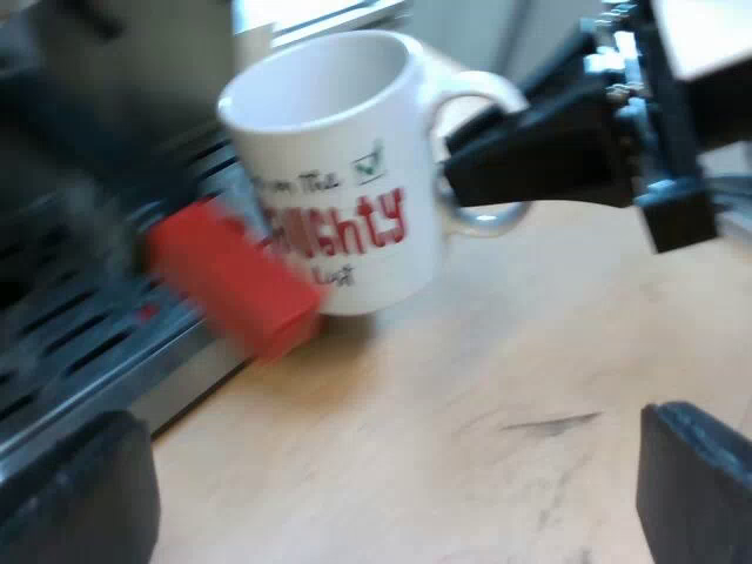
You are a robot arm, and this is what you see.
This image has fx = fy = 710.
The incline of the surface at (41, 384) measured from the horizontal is 2°.
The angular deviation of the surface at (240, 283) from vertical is 88°.
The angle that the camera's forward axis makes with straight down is 46°.
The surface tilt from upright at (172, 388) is 12°.
